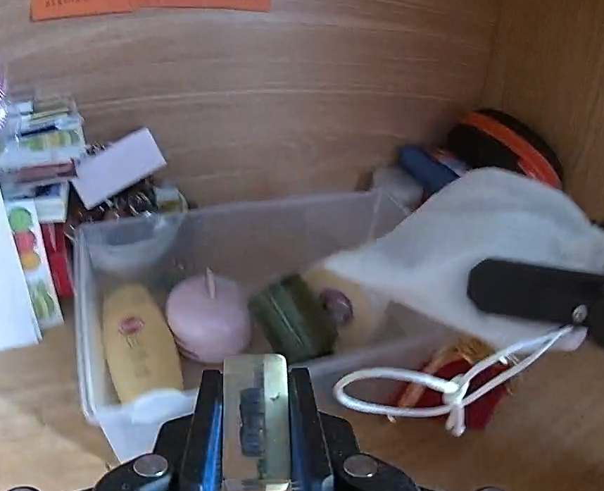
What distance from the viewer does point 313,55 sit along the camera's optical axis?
0.406 metres

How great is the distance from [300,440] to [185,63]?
1.141ft

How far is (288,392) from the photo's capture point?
0.366 feet

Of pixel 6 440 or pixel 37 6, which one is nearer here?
pixel 6 440

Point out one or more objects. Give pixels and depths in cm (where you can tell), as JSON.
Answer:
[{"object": "small clear resin block", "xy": [255, 425]}, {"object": "clear plastic bin", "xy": [231, 227]}, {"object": "red pouch", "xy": [477, 382]}, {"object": "yellow bottle", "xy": [139, 340], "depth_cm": 26.0}, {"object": "pink candle", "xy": [208, 315], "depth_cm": 27.5}]

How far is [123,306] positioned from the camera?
0.283 meters

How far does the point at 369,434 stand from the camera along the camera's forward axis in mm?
263

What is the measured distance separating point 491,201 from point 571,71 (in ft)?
1.314

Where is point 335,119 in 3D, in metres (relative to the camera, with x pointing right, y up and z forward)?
(0.038, 0.138, 0.461)

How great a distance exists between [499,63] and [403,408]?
0.461m

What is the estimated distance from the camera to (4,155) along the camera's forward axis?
22.3 centimetres

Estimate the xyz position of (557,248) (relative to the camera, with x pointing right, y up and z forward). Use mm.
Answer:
(87, 0, 128)

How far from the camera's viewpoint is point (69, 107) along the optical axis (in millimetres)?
289

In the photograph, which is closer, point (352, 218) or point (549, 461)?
point (549, 461)

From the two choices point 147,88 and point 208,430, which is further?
point 147,88

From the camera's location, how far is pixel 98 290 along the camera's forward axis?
303 millimetres

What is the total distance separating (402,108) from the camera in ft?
1.622

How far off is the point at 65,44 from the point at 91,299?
21.0 centimetres
